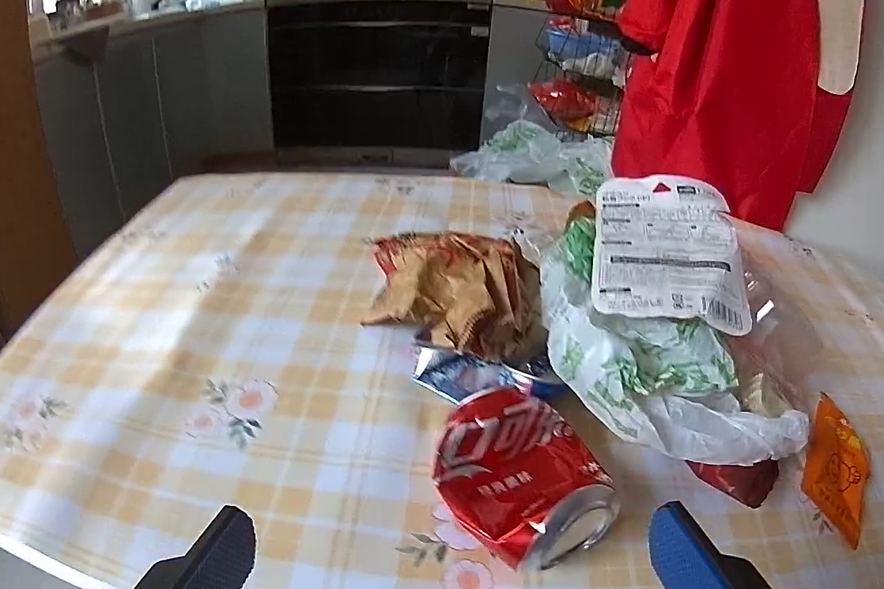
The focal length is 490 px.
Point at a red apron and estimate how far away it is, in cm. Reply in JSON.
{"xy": [738, 100], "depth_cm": 50.8}
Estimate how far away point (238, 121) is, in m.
1.810
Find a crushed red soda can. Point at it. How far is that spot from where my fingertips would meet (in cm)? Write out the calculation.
Where the fingertips would meet: at (446, 494), depth ≈ 13.1 cm
Crushed red soda can: at (514, 471), depth ≈ 26.8 cm
Forward = object depth − fingertip depth = 26.8 − 13.1 = 13.7 cm
Right of the fingertips ≈ 3.8 cm
Down from the fingertips ≈ 2.4 cm
Straight-line distance = √(forward² + right² + down²) = √(13.7² + 3.8² + 2.4²) = 14.4 cm
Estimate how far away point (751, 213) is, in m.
0.623
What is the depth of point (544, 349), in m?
0.332
